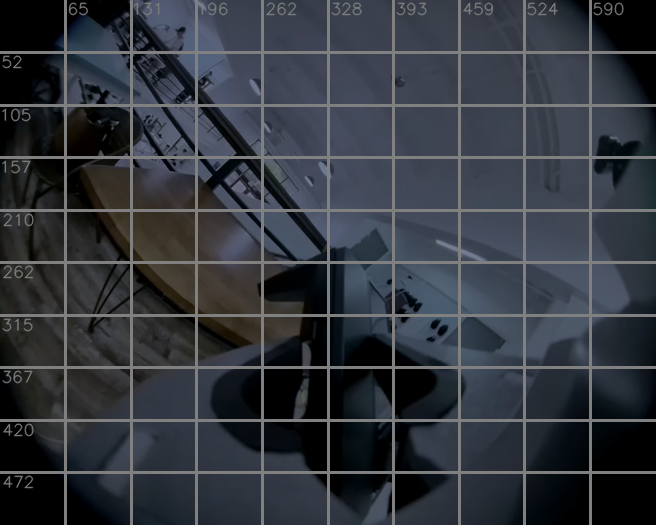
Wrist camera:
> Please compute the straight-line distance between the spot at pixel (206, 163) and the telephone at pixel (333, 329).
About 49.4 inches
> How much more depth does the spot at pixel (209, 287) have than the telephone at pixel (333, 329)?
About 10.9 inches
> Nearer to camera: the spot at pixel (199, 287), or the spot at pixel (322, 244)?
The spot at pixel (199, 287)
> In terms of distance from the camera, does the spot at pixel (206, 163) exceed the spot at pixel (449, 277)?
Nope
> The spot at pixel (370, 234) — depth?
About 183.4 inches
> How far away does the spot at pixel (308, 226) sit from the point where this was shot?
About 42.6 inches
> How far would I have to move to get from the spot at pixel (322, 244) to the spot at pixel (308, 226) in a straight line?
About 7.0 inches
